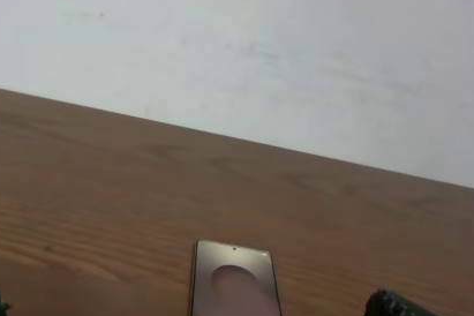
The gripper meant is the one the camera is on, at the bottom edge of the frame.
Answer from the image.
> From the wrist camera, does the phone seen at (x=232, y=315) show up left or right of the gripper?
Right.
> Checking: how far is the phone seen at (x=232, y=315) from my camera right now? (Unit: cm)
29.6 cm.
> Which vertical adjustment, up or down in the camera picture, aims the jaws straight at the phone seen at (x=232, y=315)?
Down.
